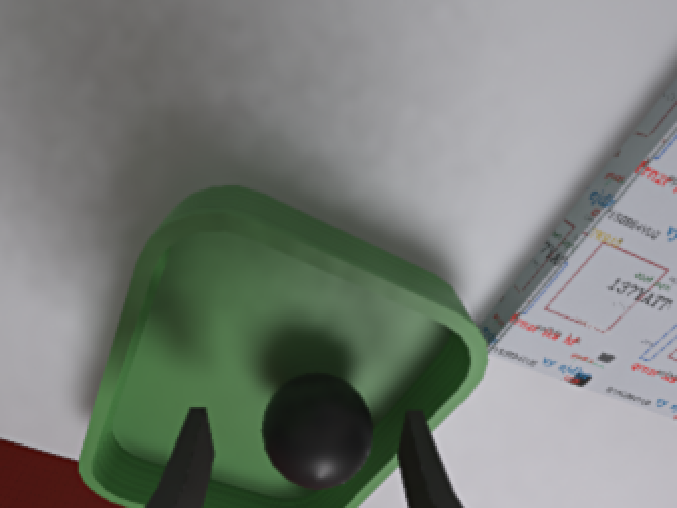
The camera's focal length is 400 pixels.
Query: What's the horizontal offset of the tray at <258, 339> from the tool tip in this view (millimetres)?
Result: 18 mm to the left
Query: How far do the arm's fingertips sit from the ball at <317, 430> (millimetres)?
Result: 10 mm
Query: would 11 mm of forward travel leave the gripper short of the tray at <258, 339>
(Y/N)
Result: Y
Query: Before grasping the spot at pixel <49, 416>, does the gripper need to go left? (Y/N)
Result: Y
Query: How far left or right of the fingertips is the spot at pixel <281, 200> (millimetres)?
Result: 8 mm to the left
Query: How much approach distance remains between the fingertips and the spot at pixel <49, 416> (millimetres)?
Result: 30 mm
